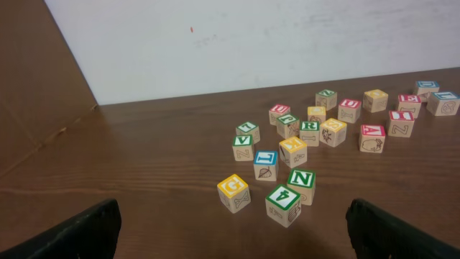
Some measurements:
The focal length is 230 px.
Operator: gripper aperture needed for the block seen at (283, 206) (cm)? No need to be exact. Spell it out.
Robot: Four centimetres
Operator: Could you estimate how far the red-rimmed cube seen at (401, 119) is from the camera (cm)? No need to be exact. Spell it out.
Robot: Thirty-five centimetres
Operator: The block seen at (283, 206) is how far from the camera (cm)? No need to be exact. Spell it out.
Robot: Twenty-six centimetres
